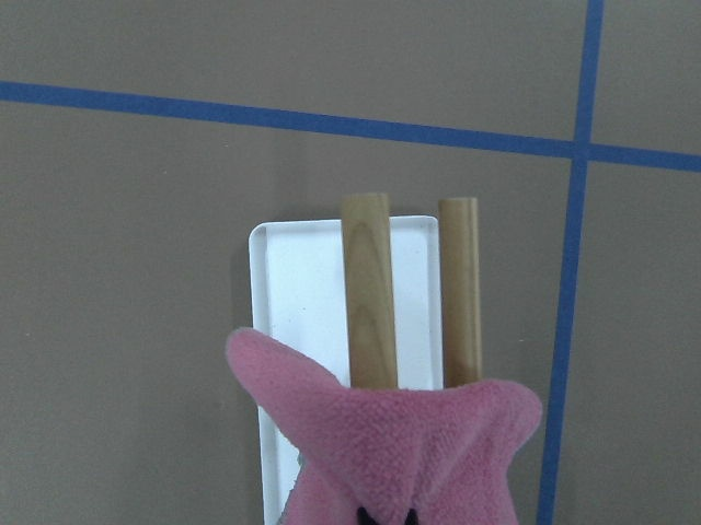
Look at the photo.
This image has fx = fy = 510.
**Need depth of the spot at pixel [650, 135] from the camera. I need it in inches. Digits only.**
11.8

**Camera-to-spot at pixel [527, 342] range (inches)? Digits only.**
11.7

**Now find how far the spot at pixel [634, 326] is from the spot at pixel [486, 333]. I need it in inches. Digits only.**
3.6

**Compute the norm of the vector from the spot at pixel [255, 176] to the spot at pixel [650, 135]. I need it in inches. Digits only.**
9.1

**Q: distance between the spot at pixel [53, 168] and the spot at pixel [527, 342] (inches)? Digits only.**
11.0

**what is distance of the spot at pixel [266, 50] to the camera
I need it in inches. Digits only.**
10.8

